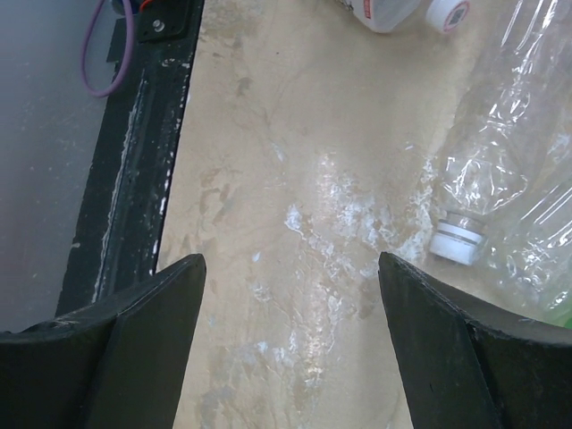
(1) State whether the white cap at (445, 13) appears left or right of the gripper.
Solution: For the white cap at (445, 13), it's right.
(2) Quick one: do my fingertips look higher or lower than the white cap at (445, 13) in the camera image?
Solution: The fingertips are lower in the camera image.
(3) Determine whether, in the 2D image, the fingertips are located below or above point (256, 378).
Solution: The fingertips appear above point (256, 378) in the 2D image.
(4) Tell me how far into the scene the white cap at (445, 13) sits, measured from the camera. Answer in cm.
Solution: Somewhere near 25.9 cm.
